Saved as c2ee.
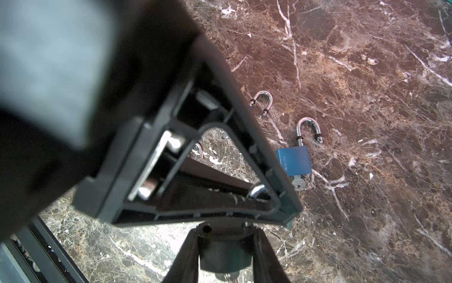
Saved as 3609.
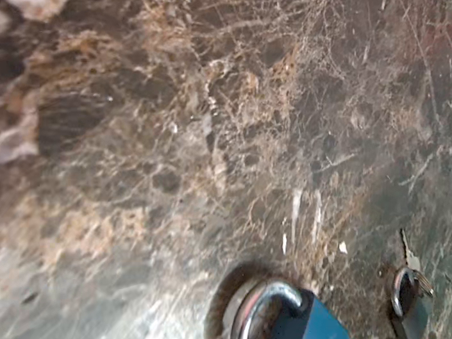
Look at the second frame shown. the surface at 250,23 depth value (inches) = 6.9
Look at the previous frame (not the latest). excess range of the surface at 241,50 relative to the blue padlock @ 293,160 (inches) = 2.1
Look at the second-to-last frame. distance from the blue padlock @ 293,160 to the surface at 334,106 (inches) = 4.5
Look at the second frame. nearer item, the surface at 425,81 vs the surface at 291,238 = surface at 291,238
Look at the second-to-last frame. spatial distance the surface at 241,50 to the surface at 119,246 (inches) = 14.1
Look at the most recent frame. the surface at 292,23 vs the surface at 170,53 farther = surface at 292,23
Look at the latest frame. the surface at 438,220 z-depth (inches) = 12.6
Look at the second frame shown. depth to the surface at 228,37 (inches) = 6.6
